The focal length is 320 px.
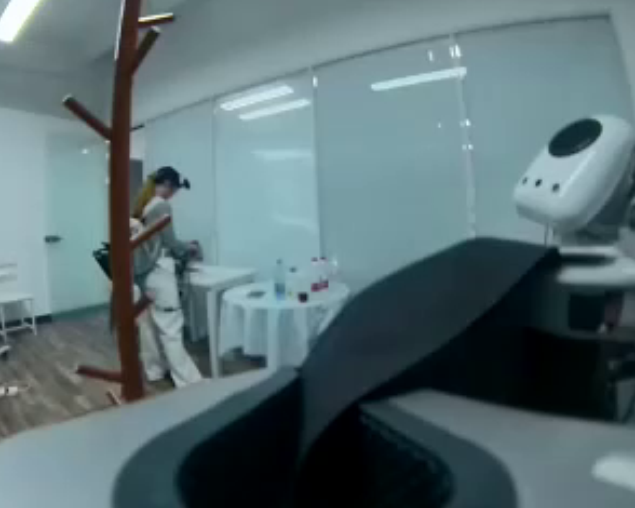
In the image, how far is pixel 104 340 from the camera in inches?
121.88

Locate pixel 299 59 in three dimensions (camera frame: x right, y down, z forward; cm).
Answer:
(-14.3, -166.8, 249.0)

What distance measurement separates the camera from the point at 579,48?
1591 millimetres

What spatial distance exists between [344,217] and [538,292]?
2355 millimetres

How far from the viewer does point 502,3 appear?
1746 mm

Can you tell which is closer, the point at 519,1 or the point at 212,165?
the point at 519,1

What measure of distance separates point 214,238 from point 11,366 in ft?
7.43

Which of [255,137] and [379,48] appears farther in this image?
[255,137]

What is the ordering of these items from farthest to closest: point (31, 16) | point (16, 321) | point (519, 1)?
1. point (16, 321)
2. point (31, 16)
3. point (519, 1)

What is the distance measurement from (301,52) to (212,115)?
1108 mm

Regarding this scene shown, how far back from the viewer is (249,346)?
1.78 meters

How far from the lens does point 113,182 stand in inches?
17.91

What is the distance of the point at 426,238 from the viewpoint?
2.24 m

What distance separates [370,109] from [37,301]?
4322 millimetres

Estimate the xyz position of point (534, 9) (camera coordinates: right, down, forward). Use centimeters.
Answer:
(154.5, -163.1, 165.9)

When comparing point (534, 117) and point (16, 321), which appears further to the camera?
point (16, 321)

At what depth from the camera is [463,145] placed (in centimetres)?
204.9

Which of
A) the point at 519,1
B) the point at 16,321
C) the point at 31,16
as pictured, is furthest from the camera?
the point at 16,321

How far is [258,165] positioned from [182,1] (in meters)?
2.08

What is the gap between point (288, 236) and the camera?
2.72 meters

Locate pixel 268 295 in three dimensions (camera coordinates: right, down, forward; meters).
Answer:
(-0.305, 0.263, 2.046)

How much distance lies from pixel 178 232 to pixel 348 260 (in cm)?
195.2

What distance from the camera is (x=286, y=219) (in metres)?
2.71
